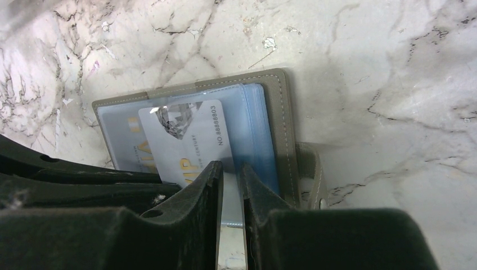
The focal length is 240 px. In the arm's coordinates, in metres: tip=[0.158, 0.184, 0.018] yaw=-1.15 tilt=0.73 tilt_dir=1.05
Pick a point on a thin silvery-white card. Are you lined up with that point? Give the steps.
Thin silvery-white card: at (184, 126)
Spot straight below the gripper: (232, 166)
Offset right in the image ~ -0.032 m
Offset up in the image ~ 0.023 m
Image right, in the arm's axes = (cos(yaw), sin(yaw)) = (cos(-1.15), sin(-1.15)) = (0.408, -0.913)
Image up, in the arm's axes = (-sin(yaw), cos(yaw)) = (0.913, 0.408)
Move = offset right * image right + offset up * image up = -0.032 * (0.408, -0.913) + 0.023 * (0.913, 0.408) = (0.008, 0.039) m
New position = tip + move = (0.158, 0.184) + (0.008, 0.039) = (0.166, 0.223) m
Length of the move = sqrt(0.008**2 + 0.039**2) = 0.040 m
Lined up (within 0.02 m)? 0.040 >= 0.02, so no
